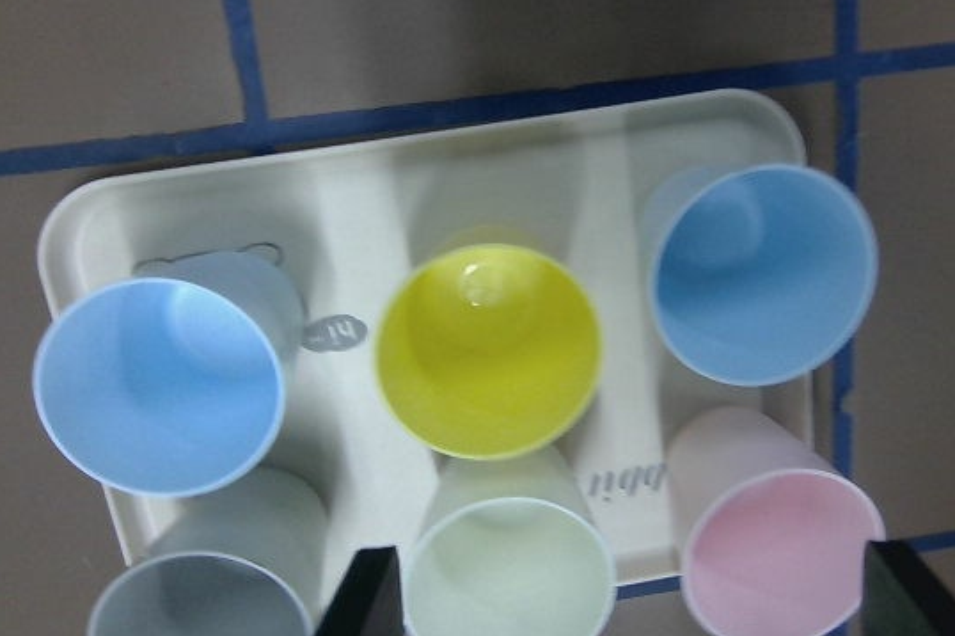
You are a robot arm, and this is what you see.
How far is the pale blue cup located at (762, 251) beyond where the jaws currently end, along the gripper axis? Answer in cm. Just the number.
18.0
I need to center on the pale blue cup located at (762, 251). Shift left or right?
right
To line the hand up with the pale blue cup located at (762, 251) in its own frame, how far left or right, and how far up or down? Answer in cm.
right by 6.6, up by 4.6
